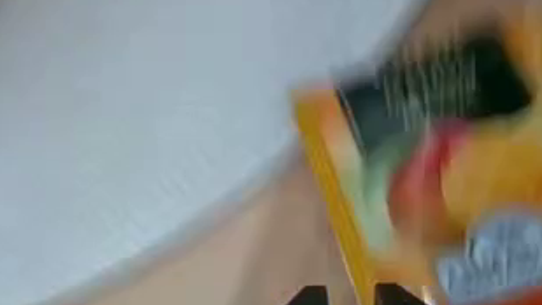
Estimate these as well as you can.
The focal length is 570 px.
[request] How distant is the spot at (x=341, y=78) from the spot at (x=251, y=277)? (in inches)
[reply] approx 2.3in
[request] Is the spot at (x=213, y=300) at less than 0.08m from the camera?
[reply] nope
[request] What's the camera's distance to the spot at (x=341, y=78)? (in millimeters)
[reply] I'd estimate 158mm.
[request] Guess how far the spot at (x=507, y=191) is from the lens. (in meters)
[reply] Estimated at 0.127m.
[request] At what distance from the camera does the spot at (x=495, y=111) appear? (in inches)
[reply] The spot at (x=495, y=111) sits about 5.4in away.
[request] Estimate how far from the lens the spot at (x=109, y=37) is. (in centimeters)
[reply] About 18.7cm.
